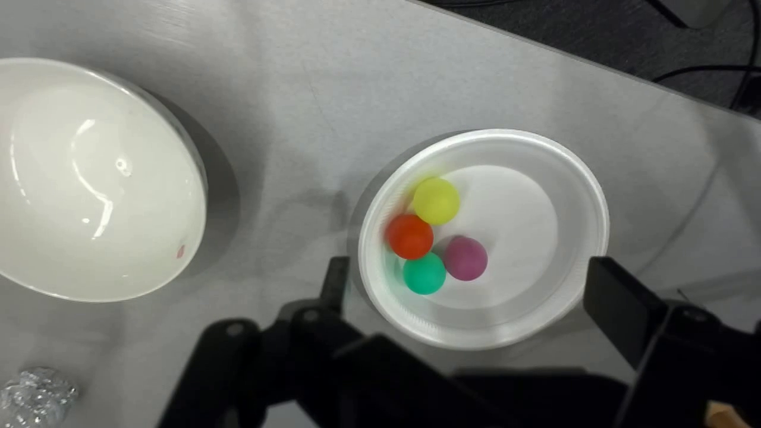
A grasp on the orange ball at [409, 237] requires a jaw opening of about 0.042 metres.
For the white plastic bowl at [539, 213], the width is 0.223 metres.
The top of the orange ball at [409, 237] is 0.038 metres above the tabletop.
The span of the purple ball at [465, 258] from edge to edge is 0.039 metres.
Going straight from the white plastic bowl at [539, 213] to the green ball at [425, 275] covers 0.122 metres.
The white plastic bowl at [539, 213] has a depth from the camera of 0.405 metres.
